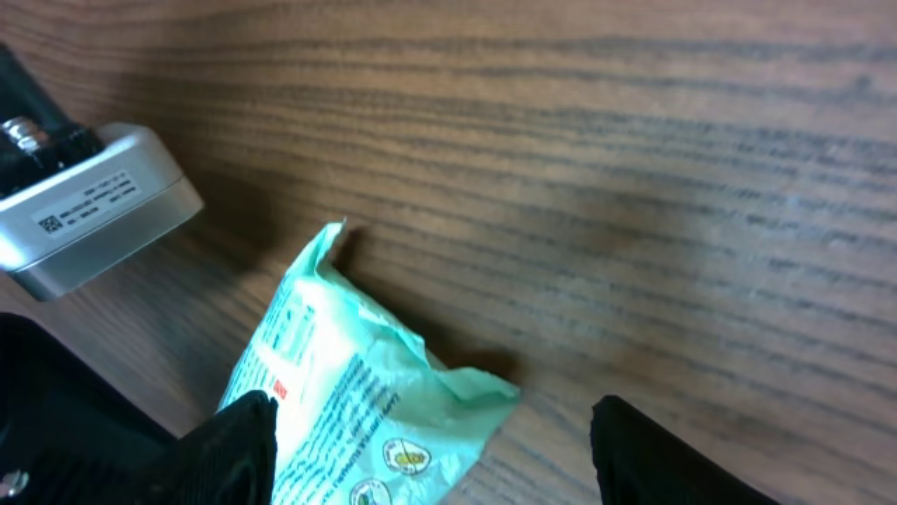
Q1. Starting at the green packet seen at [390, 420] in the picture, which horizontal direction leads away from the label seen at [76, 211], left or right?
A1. right

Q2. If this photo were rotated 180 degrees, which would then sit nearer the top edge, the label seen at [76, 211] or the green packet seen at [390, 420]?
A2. the green packet

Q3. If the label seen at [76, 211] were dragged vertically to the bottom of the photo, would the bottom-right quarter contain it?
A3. no

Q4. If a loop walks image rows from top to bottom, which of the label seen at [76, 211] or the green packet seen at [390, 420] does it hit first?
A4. the label

